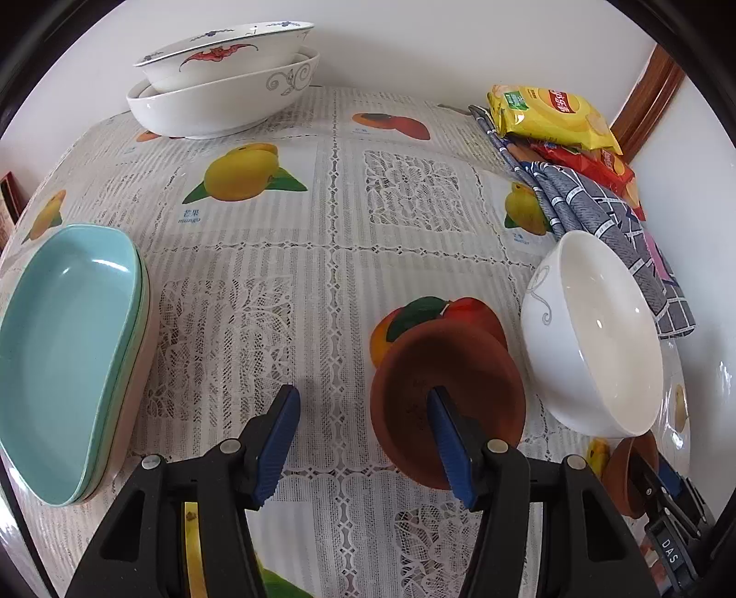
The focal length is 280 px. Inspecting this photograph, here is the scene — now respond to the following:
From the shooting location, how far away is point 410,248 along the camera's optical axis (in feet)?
0.562

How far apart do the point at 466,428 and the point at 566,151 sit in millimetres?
396

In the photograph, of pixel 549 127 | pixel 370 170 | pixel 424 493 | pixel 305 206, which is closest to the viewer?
pixel 424 493

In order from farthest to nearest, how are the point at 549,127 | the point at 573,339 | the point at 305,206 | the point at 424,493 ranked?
the point at 549,127
the point at 305,206
the point at 424,493
the point at 573,339

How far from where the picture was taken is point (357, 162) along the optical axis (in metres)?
0.197

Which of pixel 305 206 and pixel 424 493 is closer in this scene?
pixel 424 493

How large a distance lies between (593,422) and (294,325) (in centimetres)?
15.4

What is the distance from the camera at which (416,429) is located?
0.120m

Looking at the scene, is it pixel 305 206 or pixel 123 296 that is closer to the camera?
pixel 123 296

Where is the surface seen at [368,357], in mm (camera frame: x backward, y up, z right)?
(-138, -18, 2)

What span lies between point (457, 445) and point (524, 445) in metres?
0.090

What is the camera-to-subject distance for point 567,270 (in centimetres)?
13.7

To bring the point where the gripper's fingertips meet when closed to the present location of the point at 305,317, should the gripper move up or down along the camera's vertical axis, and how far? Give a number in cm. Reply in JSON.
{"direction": "up", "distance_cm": 3.6}

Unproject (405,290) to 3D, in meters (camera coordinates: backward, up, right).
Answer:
(-0.158, 0.017, 0.024)

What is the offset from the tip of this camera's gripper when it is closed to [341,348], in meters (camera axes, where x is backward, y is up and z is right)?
(-0.007, 0.021, -0.011)

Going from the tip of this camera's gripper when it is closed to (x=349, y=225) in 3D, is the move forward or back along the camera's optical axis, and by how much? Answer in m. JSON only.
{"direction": "forward", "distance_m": 0.041}

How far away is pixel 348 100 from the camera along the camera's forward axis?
26.2cm

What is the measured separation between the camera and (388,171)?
19.9cm

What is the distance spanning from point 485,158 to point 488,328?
0.213 metres

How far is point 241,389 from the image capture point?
121 millimetres

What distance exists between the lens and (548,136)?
238 millimetres

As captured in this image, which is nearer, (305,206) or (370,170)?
(305,206)

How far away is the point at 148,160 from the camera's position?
17.4 cm

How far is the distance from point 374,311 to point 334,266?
3.4 centimetres

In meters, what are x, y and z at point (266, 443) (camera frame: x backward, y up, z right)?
(-0.075, -0.036, -0.029)

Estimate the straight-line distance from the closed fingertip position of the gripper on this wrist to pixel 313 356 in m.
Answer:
0.029

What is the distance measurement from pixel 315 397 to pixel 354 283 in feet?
0.213
